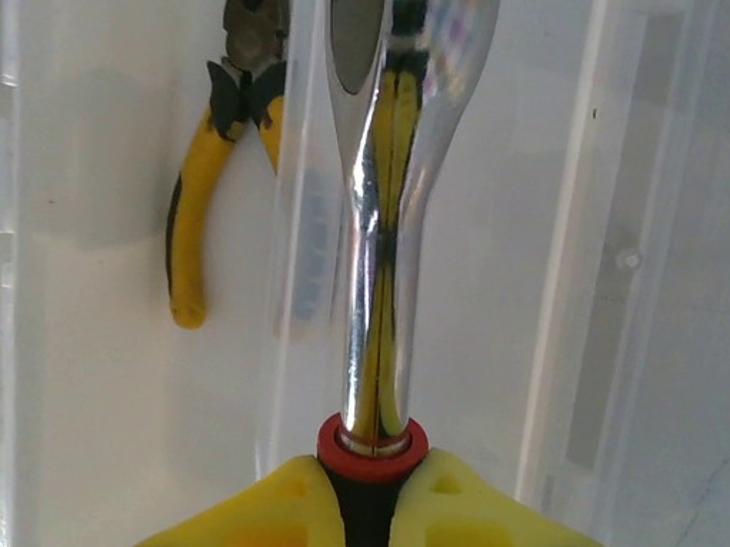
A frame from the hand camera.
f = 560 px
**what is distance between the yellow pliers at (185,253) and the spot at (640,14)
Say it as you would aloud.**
seventeen centimetres

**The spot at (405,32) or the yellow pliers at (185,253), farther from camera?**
the yellow pliers at (185,253)

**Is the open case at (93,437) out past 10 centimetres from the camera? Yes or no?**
yes

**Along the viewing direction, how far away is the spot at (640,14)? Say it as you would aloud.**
seventeen centimetres

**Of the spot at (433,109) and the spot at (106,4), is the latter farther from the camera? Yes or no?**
yes

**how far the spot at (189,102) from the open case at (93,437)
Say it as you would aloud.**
thirteen centimetres

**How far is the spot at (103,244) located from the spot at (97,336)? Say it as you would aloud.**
three centimetres

